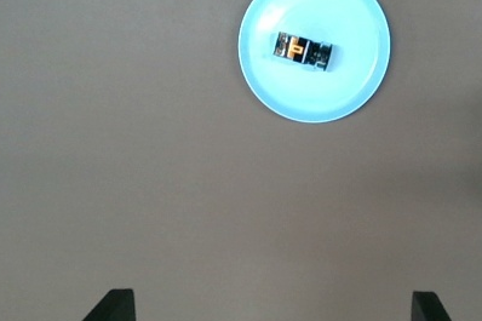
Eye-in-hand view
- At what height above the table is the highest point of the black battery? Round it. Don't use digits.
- Four centimetres.
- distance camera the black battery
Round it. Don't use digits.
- Fifty-six centimetres.
